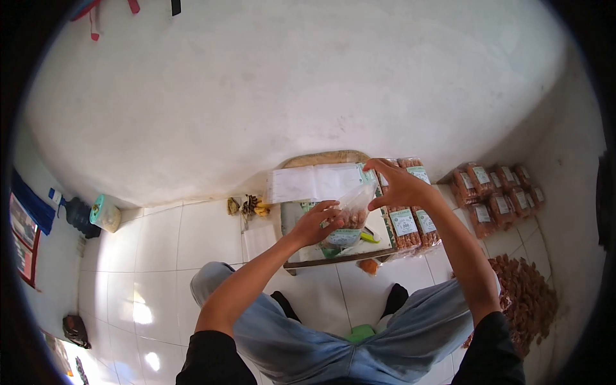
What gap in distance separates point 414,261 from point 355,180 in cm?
43.5

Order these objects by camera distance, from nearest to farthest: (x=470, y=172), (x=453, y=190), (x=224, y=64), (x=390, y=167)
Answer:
(x=390, y=167), (x=224, y=64), (x=470, y=172), (x=453, y=190)

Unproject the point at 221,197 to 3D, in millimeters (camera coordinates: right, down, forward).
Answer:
(-479, -14, 977)

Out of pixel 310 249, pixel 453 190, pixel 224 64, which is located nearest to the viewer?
pixel 224 64

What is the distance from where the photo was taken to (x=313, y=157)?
780 mm

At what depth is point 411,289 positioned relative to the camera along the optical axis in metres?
0.668

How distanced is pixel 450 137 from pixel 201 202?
4.302 feet

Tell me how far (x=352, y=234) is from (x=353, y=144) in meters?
0.379

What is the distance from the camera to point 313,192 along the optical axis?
75.1cm

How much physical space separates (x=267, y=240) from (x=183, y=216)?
561 millimetres

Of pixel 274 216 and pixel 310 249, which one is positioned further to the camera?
pixel 274 216

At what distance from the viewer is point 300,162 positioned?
78.6 centimetres

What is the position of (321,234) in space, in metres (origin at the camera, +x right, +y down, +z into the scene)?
(0.026, 0.083, 0.470)

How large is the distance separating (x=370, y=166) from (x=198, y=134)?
2.152 ft

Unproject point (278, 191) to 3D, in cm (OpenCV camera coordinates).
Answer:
(-12.8, -3.4, 76.3)

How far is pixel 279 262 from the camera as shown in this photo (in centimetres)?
39.8

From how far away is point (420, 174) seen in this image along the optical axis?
73.9cm

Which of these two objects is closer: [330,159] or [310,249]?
[310,249]

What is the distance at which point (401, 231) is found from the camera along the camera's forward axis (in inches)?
26.59

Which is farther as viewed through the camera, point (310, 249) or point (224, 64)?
point (310, 249)

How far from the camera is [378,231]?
25.43 inches

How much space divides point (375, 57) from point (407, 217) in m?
0.575

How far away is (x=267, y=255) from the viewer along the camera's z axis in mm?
400
